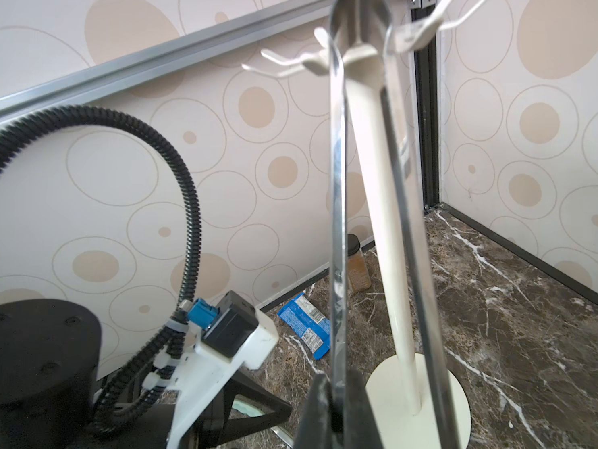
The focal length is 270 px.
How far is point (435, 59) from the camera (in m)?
0.508
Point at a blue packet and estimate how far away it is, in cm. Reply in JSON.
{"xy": [299, 314], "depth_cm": 51.1}
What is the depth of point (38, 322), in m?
0.138
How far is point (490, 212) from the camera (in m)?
0.564
